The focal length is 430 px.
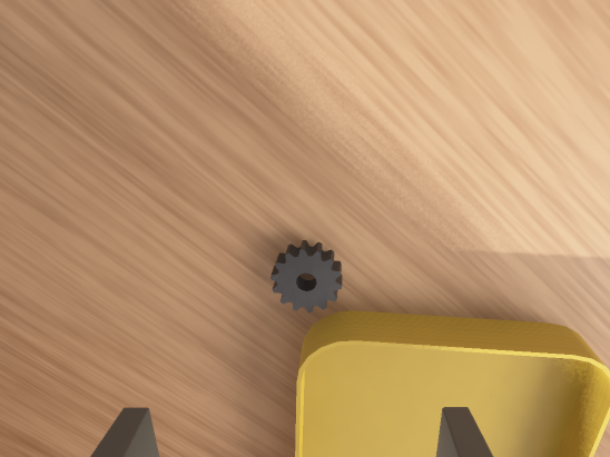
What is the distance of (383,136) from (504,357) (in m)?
0.144

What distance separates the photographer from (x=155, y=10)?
0.615 feet

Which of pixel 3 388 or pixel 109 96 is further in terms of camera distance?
pixel 3 388

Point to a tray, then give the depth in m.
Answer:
(405, 394), 0.251 m

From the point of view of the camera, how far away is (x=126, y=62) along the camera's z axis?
0.197 metres

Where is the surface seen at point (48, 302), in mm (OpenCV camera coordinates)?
(-148, 43, 252)

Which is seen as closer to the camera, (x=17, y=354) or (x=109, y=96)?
(x=109, y=96)

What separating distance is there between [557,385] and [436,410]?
70 mm

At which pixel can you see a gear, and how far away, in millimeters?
(301, 286), 223 millimeters

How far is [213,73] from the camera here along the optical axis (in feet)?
0.640

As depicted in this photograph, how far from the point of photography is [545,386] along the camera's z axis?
240 mm

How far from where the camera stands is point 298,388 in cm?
22.5

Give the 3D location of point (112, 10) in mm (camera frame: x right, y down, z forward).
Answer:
(-82, -94, 189)

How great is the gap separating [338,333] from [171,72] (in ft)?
0.486

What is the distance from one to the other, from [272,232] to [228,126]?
57mm

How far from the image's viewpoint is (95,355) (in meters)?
0.264

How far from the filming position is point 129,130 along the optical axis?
0.684ft

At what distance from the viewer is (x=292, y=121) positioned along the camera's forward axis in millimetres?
200

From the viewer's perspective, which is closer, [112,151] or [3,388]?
[112,151]
